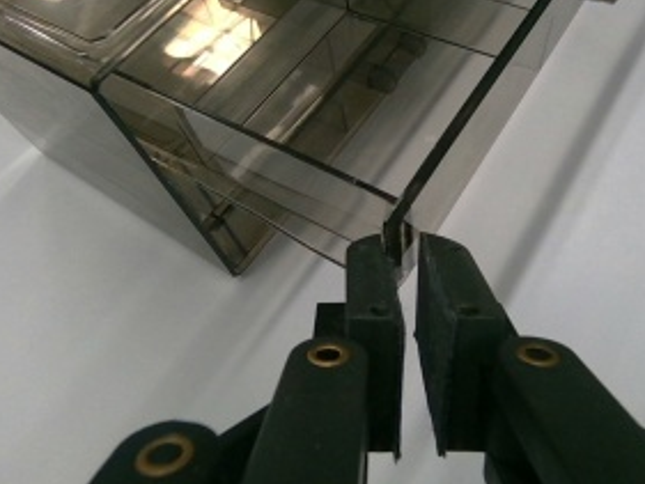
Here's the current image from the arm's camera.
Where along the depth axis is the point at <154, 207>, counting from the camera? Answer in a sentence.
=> Seen from the camera, the point at <154, 207> lies at a depth of 18.3 cm.
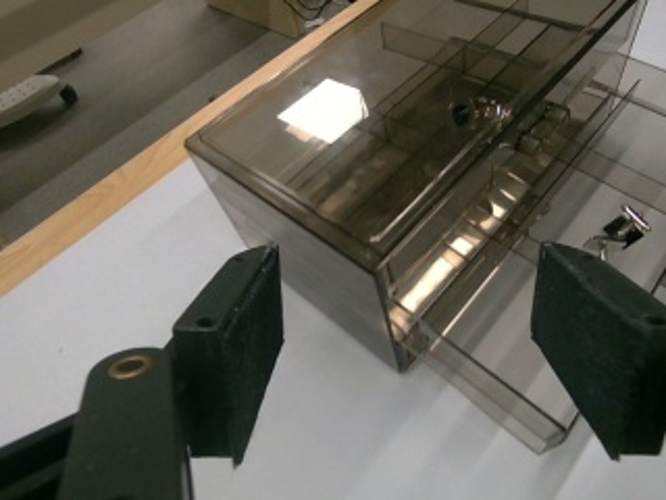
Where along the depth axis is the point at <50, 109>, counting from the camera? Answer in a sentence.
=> Seen from the camera, the point at <50, 109> lies at a depth of 167.2 cm.
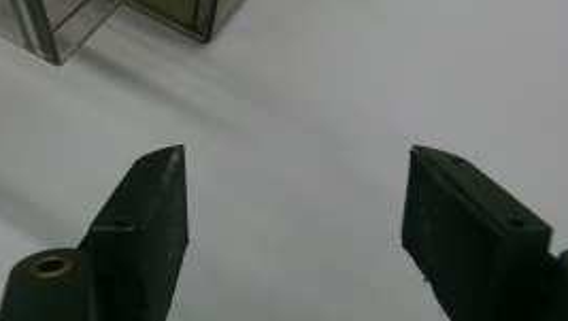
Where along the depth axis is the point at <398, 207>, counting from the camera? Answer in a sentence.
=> Seen from the camera, the point at <398, 207> lies at a depth of 18.4 cm.
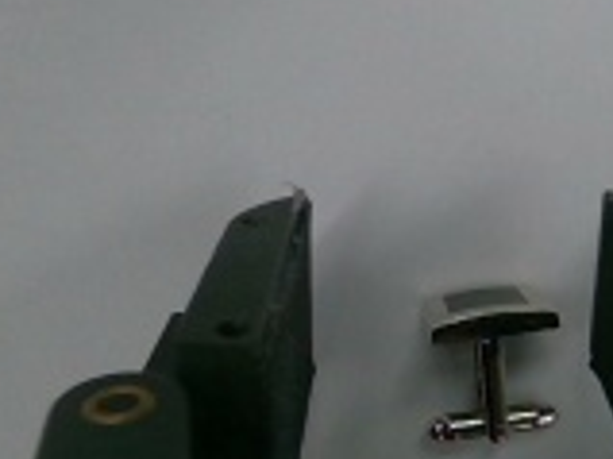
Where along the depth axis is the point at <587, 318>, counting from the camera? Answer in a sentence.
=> Seen from the camera, the point at <587, 318> lies at a depth of 12.0 cm.
